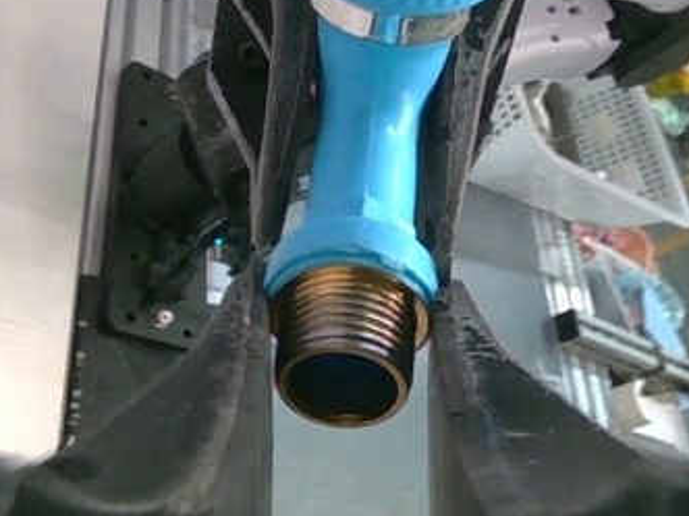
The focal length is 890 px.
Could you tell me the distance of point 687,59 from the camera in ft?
1.739

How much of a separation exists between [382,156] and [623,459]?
82 mm

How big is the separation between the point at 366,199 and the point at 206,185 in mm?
383

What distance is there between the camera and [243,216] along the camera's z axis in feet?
1.670

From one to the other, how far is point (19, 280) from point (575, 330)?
0.542 metres

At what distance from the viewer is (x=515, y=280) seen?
86.4 centimetres

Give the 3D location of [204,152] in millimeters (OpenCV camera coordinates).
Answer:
(-75, -58, 479)

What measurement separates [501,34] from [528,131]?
24.94 inches

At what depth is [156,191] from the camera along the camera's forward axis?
53.7 centimetres

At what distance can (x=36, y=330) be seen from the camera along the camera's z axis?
19.32 inches

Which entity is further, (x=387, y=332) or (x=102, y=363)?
(x=102, y=363)

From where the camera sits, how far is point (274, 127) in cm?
16.4

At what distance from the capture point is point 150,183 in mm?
539

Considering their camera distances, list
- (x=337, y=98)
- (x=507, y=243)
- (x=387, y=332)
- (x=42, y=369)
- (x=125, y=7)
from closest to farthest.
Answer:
(x=387, y=332) → (x=337, y=98) → (x=42, y=369) → (x=125, y=7) → (x=507, y=243)

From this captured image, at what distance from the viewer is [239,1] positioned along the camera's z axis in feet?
0.678

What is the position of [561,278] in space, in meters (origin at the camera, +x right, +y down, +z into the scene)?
(0.228, 0.021, 0.934)

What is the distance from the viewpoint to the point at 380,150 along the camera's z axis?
0.492 feet

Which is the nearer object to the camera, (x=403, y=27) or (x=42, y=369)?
(x=403, y=27)

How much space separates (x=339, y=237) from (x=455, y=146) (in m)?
0.041

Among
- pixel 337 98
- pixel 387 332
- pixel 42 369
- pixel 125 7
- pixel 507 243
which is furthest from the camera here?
pixel 507 243

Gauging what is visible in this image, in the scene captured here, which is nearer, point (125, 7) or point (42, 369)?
point (42, 369)

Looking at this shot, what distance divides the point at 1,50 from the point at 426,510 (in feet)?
1.390

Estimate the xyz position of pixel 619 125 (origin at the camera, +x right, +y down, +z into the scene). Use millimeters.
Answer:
(336, -163, 1070)
